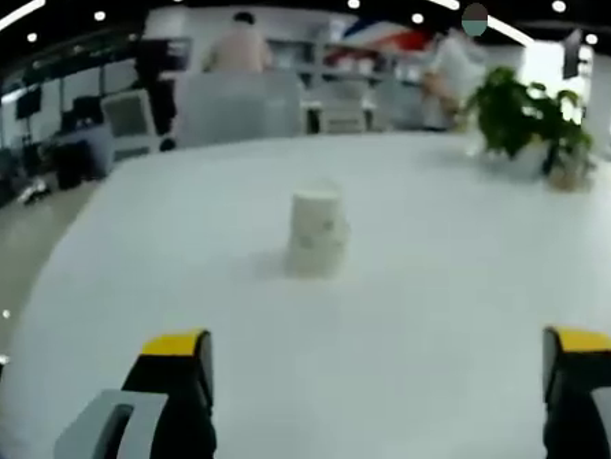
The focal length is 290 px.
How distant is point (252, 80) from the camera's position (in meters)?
0.947

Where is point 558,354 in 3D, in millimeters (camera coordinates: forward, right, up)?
(66, 84, -47)

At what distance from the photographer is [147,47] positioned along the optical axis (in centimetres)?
200.9

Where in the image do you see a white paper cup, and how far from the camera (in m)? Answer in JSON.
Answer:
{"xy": [318, 230], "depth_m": 0.281}

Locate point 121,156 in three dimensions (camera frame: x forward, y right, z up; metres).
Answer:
(1.623, -1.259, 0.436)

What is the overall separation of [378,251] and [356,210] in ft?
0.398

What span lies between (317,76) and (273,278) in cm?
523.4

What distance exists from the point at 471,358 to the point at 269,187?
0.454 metres

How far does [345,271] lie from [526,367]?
0.202m

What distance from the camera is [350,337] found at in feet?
0.734

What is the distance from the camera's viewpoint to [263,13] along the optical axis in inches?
157.00

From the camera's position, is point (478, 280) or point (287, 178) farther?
point (287, 178)

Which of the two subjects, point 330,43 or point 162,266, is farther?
point 330,43

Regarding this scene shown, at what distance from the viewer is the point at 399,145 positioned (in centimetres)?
92.1

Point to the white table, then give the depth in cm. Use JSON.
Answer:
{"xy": [424, 282], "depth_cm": 28.0}

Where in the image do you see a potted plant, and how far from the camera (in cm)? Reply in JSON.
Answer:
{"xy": [525, 118], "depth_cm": 52.4}

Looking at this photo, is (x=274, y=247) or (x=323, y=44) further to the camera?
(x=323, y=44)

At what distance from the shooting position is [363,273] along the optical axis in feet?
0.992

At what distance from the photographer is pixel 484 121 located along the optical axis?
651 mm

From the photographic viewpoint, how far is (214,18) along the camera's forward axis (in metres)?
3.783
